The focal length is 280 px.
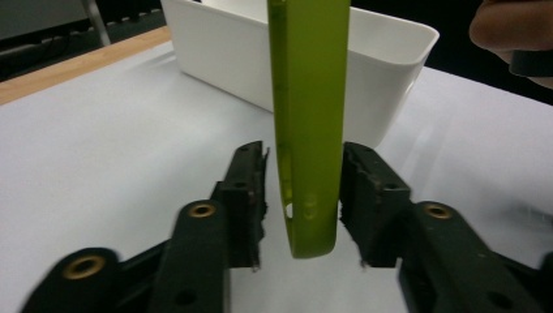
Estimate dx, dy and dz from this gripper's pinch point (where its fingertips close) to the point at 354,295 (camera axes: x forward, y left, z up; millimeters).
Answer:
(63, -39, -79)

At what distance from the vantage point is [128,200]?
0.219 m

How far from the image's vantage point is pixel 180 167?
0.246 m

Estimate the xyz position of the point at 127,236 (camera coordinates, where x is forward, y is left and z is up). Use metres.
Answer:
(0.197, 0.105, -0.056)

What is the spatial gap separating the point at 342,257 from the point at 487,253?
0.480ft

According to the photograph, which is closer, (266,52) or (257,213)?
(257,213)

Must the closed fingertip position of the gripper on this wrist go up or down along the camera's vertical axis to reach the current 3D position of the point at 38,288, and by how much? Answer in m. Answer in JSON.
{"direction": "down", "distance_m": 0.016}

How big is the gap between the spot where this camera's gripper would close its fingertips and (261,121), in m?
0.190

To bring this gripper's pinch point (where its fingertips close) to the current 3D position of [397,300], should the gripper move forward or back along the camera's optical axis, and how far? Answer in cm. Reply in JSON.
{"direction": "forward", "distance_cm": 6.2}

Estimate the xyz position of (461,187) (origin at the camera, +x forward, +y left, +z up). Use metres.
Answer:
(0.246, -0.161, -0.026)

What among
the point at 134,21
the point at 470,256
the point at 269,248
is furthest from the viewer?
the point at 134,21

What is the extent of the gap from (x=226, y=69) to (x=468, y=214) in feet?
0.861

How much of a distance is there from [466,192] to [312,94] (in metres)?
0.239

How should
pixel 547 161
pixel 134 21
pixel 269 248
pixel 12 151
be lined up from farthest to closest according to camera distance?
pixel 134 21, pixel 547 161, pixel 12 151, pixel 269 248

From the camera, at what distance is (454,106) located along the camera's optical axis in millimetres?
339

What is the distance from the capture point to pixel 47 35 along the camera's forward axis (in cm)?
168.4

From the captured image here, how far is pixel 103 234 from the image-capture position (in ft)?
0.647

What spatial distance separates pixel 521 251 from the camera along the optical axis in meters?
0.204

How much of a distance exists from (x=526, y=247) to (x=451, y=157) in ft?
0.310

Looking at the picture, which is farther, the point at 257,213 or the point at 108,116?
the point at 108,116

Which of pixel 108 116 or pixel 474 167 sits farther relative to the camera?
pixel 108 116

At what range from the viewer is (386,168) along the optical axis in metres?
0.084

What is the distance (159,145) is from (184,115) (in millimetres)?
49

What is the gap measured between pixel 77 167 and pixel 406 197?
26.3 centimetres

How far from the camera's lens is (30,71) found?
152.4 cm

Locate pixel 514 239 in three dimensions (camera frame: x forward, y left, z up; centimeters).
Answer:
(21.1, -17.9, -6.2)

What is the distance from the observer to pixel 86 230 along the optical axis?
199 millimetres
